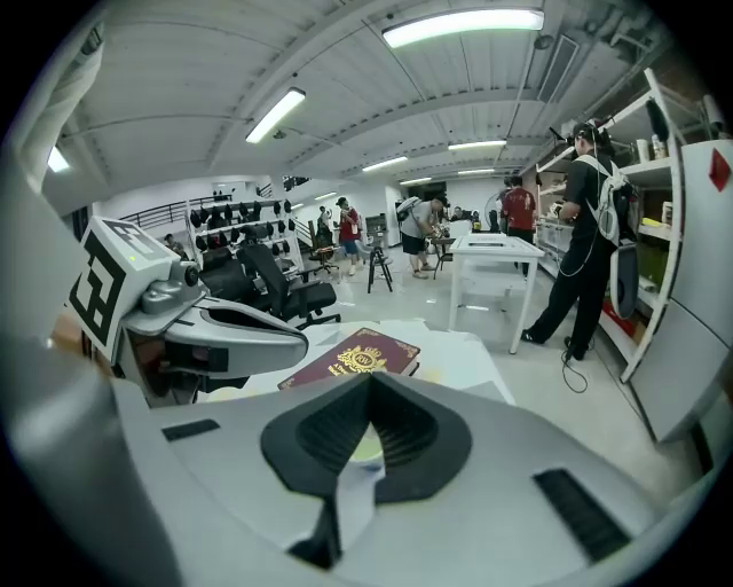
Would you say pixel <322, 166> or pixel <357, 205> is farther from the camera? pixel <357, 205>
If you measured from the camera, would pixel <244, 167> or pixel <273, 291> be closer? pixel <273, 291>
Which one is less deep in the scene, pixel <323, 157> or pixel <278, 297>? pixel <278, 297>
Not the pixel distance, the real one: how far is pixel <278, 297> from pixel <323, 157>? 394 centimetres
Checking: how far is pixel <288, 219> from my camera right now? 325 centimetres
